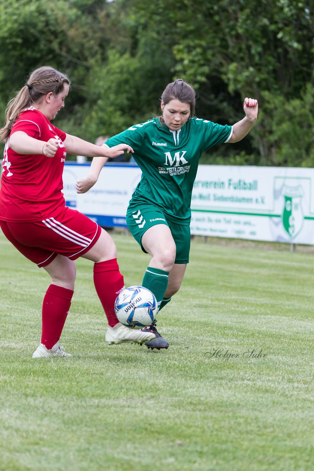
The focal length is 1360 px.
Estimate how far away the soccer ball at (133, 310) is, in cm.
922.7
